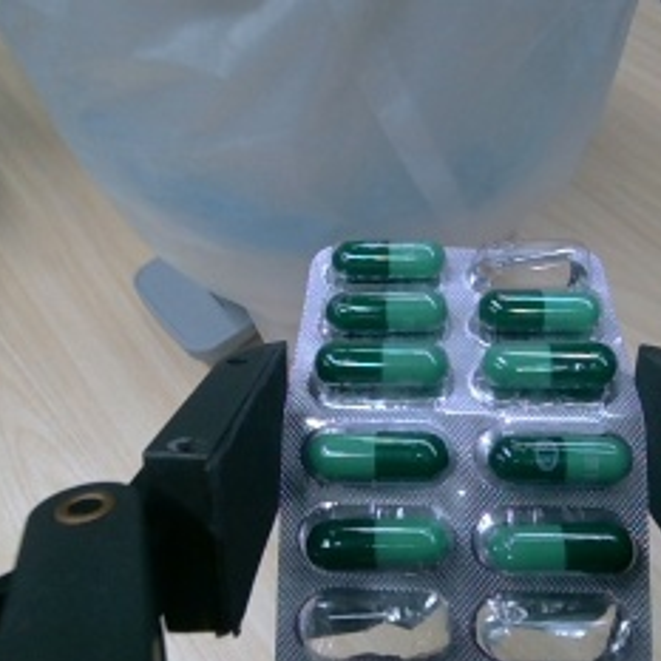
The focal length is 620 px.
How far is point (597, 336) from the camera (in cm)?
9.2
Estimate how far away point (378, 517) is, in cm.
8.0
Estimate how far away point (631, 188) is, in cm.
38.2
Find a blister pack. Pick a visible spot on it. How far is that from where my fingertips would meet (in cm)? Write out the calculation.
Where the fingertips would meet: at (447, 376), depth ≈ 11.2 cm
Blister pack: at (463, 568), depth ≈ 8.0 cm
Ahead = object depth − fingertip depth = 8.0 − 11.2 = -3.2 cm
Right of the fingertips ≈ 0.0 cm
Down from the fingertips ≈ 2.3 cm
Straight-line distance = √(ahead² + right² + down²) = √((-3.2)² + 0.0² + 2.3²) = 3.9 cm
